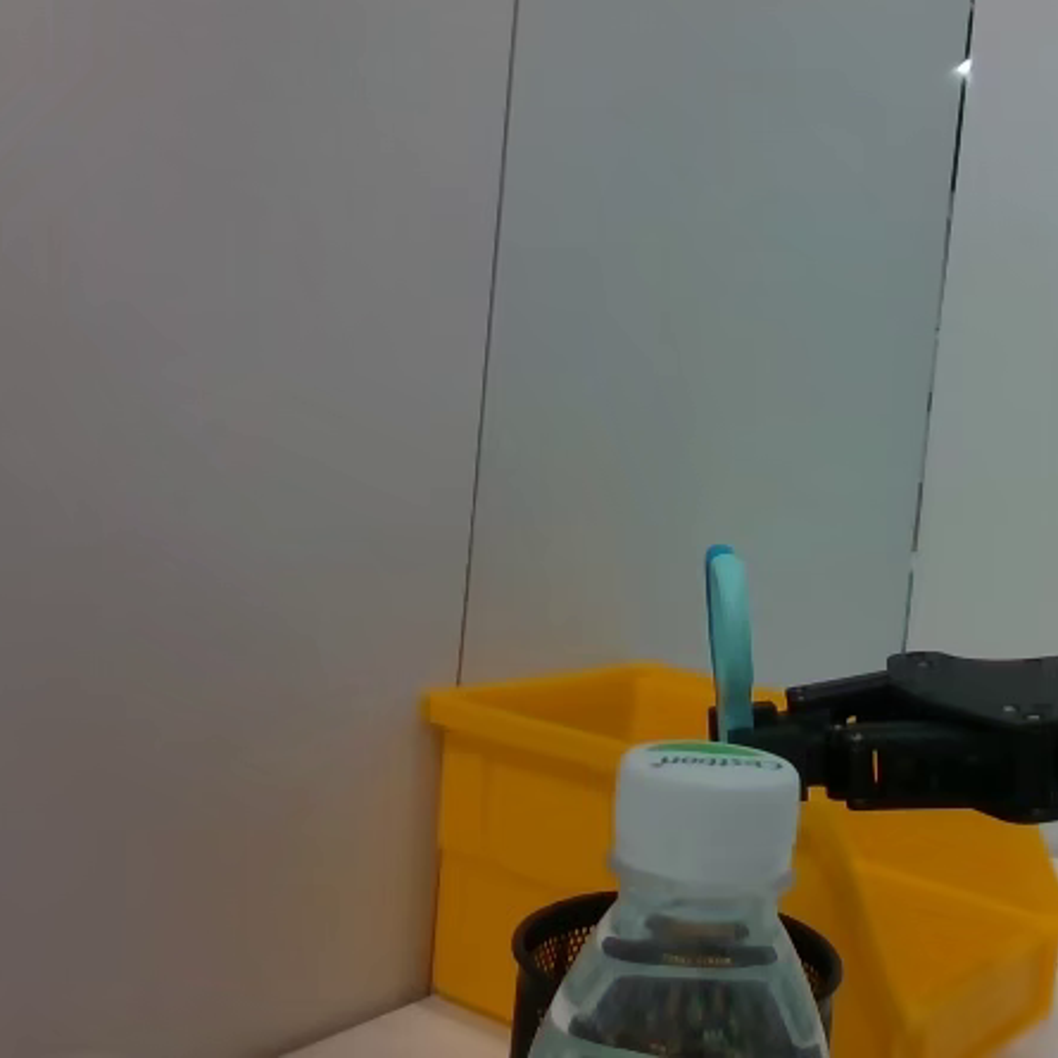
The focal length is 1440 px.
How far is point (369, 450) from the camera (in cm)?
51.7
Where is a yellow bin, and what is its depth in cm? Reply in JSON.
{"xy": [937, 904], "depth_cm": 57.0}
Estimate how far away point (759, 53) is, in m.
0.704
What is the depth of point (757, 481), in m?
0.745
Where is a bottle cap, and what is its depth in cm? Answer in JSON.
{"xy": [704, 814], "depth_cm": 23.4}
